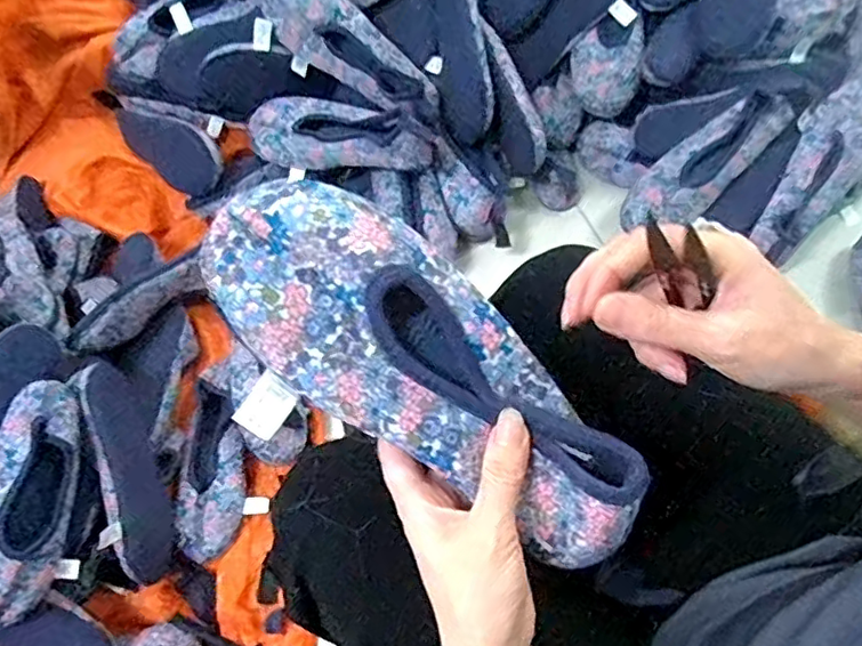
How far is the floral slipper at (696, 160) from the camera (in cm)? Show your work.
Opposite edges: (629, 229), (766, 94)
True size across the view ≈ 25.8 cm
Size in pixels = √((766 − 629)² + (229 − 94)²) = 192 px
Focal length ≈ 660 px
Depth = focal length × true size / size in pixels = 660 × 25.8 / 192 = 88.7 cm
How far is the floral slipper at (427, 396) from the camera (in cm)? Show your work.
Opposite edges: (224, 205), (624, 540)
True size across the view ≈ 25.2 cm
Size in pixels = √((624 − 224)² + (540 − 205)²) = 522 px
Depth = focal length × true size / size in pixels = 660 × 25.2 / 522 = 31.9 cm
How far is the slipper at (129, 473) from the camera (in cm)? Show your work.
Opposite edges: (99, 359), (153, 583)
True size across the view ≈ 27.7 cm
Size in pixels = √((153 − 99)² + (583 − 359)²) = 230 px
Depth = focal length × true size / size in pixels = 660 × 27.7 / 230 = 79.5 cm
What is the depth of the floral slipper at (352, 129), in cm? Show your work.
Opposite edges: (250, 135), (433, 135)
True size across the view ≈ 25.4 cm
Size in pixels = 433 − 250 = 183 px
Depth = focal length × true size / size in pixels = 660 × 25.4 / 183 = 91.6 cm
